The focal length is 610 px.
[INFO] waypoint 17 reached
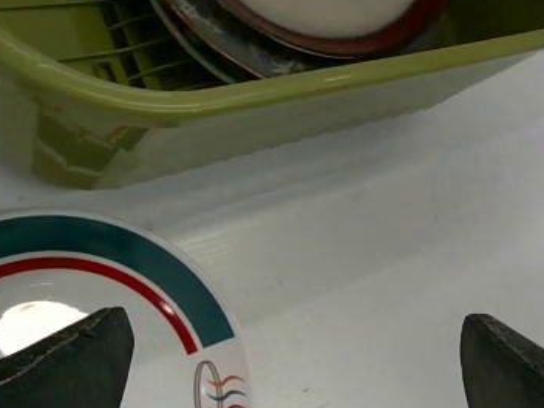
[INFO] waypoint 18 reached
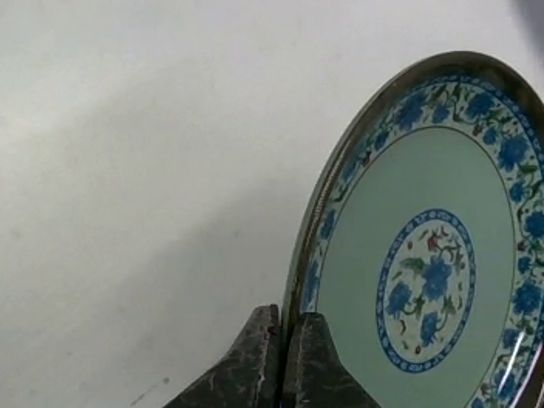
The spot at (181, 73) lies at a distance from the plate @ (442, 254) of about 0.132 metres.
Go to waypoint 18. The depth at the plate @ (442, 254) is 0.195 metres.
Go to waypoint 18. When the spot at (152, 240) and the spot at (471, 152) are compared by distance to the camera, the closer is the spot at (471, 152).
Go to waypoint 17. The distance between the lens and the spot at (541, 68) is 0.556 metres.
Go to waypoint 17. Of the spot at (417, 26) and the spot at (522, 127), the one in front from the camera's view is the spot at (417, 26).
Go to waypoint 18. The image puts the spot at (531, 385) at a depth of 0.219 metres.
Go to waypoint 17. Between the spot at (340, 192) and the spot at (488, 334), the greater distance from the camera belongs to the spot at (340, 192).
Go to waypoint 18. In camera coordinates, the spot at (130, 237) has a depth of 0.235 metres.
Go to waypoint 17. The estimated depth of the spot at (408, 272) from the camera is 0.429 metres.
